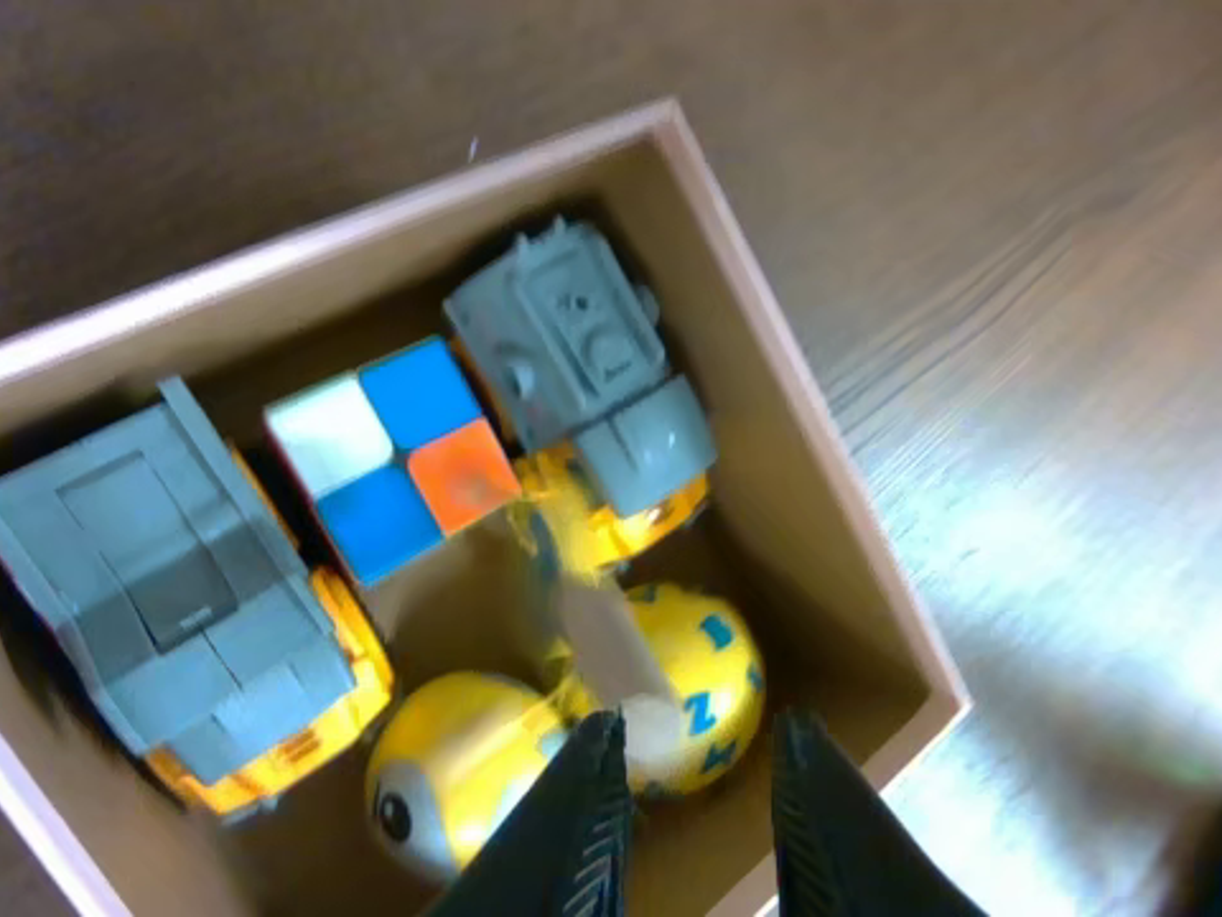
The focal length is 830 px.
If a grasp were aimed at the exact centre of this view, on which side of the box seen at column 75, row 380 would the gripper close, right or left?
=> right
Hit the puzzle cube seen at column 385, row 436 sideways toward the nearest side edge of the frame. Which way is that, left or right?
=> left
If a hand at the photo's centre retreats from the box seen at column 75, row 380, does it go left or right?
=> right
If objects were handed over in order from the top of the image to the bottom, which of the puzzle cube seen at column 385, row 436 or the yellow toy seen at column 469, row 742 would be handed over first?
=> the puzzle cube
